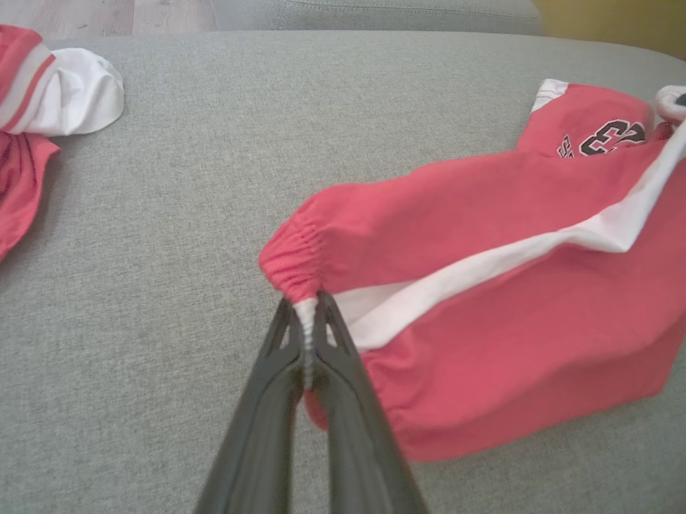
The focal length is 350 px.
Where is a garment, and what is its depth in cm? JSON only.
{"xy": [527, 285], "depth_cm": 14.2}
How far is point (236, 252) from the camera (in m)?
0.186
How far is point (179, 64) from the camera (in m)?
0.286
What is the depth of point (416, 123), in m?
0.262
